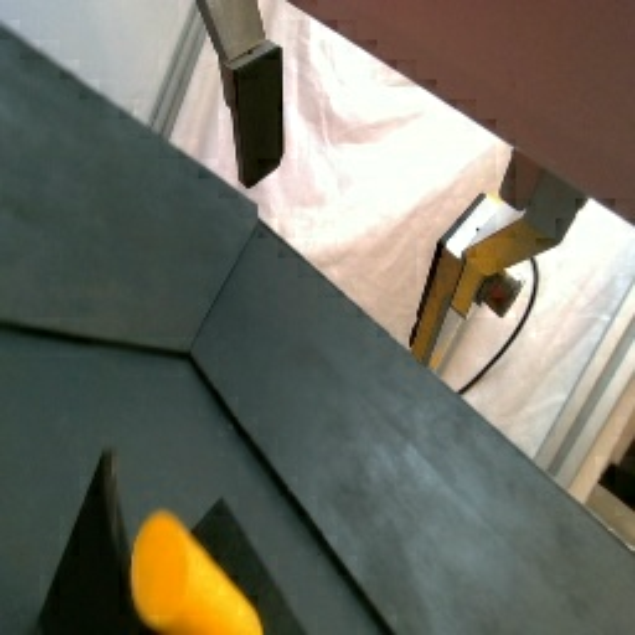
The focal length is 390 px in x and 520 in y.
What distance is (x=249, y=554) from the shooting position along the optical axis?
0.811 ft

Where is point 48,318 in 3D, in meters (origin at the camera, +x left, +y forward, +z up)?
(0.237, 0.348, 0.001)

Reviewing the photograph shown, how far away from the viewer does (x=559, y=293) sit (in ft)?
1.586

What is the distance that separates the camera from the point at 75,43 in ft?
2.691

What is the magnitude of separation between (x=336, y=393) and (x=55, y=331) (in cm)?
28.5

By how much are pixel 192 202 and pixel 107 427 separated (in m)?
0.269

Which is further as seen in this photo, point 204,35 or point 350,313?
point 204,35

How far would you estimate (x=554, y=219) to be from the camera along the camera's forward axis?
83 mm

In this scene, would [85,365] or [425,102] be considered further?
[425,102]

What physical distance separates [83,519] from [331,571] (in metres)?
0.231

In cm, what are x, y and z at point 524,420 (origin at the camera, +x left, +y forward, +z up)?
(-27.2, 48.8, -9.5)

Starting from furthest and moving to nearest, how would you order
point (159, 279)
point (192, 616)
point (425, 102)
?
point (425, 102) > point (159, 279) > point (192, 616)

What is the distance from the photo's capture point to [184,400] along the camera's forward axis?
16.26 inches

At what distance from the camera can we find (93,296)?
38.5cm

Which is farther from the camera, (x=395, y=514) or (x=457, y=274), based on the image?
(x=395, y=514)

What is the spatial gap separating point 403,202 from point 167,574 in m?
0.514

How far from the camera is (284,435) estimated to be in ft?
1.367

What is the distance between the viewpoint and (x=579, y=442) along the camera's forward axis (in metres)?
0.423

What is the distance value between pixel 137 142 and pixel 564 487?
565mm

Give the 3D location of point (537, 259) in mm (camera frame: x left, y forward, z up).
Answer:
(-294, 500, 59)

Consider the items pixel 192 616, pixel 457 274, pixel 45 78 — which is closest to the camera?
pixel 457 274

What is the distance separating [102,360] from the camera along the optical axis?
1.235 feet

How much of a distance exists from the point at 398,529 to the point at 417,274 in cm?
29.4
